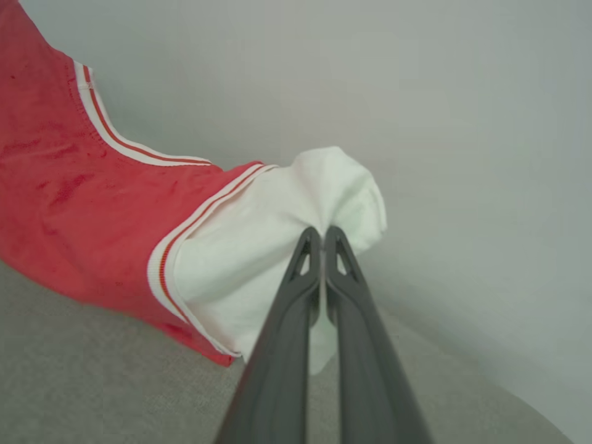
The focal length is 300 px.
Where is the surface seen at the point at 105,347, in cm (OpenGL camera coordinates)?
(-13.8, -9.1, -22.6)

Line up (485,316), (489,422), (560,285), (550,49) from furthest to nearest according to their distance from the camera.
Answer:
(485,316) → (560,285) → (489,422) → (550,49)

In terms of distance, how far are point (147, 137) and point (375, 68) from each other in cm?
39.2

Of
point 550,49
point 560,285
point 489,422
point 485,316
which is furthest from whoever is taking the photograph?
point 485,316

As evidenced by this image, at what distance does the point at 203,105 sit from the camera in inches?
16.50

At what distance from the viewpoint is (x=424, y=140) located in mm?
311

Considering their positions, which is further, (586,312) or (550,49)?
(586,312)

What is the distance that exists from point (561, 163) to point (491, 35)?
0.138 meters

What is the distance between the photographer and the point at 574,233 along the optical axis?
29.3 centimetres

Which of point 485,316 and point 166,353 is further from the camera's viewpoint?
point 485,316

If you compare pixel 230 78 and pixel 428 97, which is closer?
pixel 428 97

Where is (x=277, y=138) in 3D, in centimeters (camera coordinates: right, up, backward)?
(-2.3, 11.0, -39.7)

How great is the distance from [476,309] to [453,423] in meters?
0.199

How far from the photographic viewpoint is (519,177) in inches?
11.30

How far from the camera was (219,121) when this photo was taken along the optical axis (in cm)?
42.4

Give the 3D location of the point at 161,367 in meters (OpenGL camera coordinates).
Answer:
(-0.099, -0.107, -0.228)

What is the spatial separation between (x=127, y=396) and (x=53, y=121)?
23.4 cm

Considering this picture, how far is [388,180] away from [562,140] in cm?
17.2

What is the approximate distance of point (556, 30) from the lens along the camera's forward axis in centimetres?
21.1

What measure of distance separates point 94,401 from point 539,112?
1.366 feet

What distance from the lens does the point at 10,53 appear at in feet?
0.813

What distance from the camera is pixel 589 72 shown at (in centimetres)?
21.5

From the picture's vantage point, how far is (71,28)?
0.444 metres
